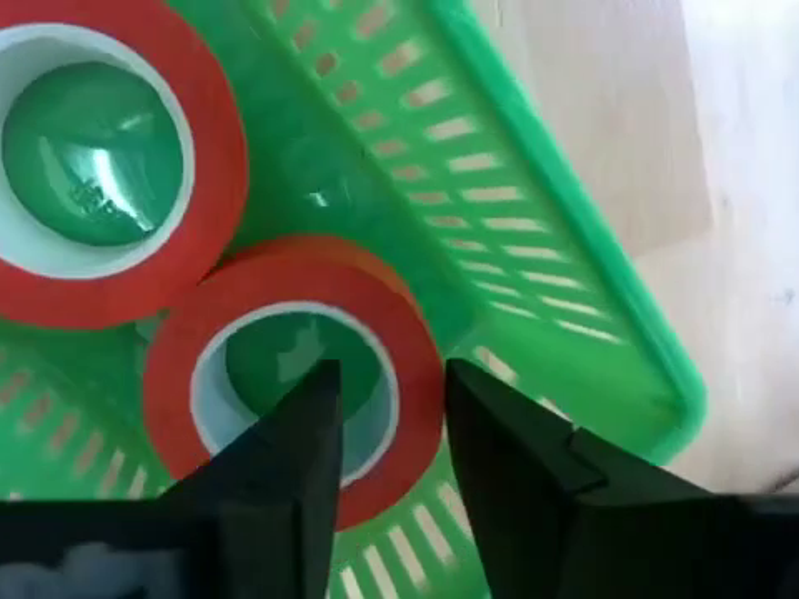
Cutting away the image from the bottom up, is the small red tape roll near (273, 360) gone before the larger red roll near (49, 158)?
yes
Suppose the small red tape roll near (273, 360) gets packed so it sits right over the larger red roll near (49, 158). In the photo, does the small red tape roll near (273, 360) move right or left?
left
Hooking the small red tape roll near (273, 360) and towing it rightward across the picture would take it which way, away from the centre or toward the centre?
toward the centre
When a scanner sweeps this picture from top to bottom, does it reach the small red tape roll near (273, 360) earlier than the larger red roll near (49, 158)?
no
